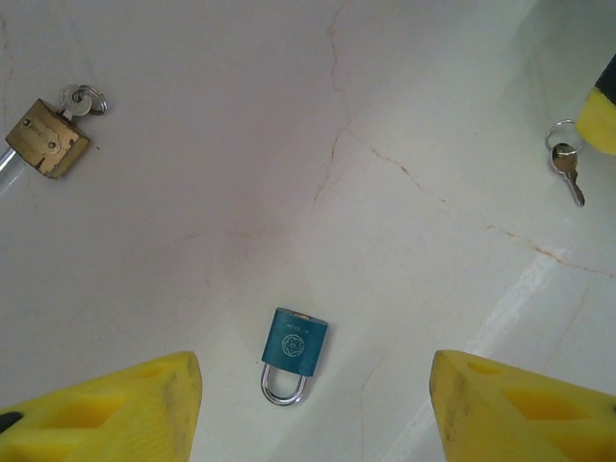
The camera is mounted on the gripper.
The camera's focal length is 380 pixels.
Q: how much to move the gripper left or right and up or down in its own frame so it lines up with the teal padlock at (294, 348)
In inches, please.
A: left 0.3 in, then down 1.9 in
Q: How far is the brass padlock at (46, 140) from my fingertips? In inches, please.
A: 6.5 in
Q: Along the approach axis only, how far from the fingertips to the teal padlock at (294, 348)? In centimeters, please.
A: 5.9 cm
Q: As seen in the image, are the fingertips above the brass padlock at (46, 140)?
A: no
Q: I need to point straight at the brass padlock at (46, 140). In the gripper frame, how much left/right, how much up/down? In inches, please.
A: left 4.9 in, then up 1.4 in
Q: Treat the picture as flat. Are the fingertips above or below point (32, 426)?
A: above
